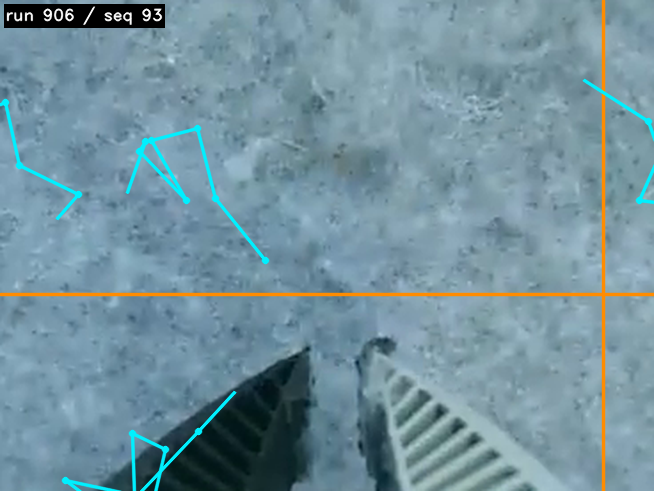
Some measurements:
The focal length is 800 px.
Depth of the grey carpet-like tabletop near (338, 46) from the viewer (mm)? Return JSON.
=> {"estimate_mm": 138}
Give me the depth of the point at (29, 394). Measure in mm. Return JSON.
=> {"estimate_mm": 141}
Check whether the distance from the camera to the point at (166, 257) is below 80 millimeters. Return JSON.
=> {"estimate": false}
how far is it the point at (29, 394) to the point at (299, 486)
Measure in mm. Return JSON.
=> {"estimate_mm": 50}
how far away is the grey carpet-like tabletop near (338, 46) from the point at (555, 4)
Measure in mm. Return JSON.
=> {"estimate_mm": 37}
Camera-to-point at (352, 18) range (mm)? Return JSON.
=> {"estimate_mm": 139}
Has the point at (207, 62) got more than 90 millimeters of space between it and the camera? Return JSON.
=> {"estimate": true}
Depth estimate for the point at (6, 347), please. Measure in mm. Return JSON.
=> {"estimate_mm": 142}
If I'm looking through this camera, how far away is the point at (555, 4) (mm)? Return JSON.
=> {"estimate_mm": 135}
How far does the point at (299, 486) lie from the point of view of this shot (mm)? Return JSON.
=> {"estimate_mm": 134}
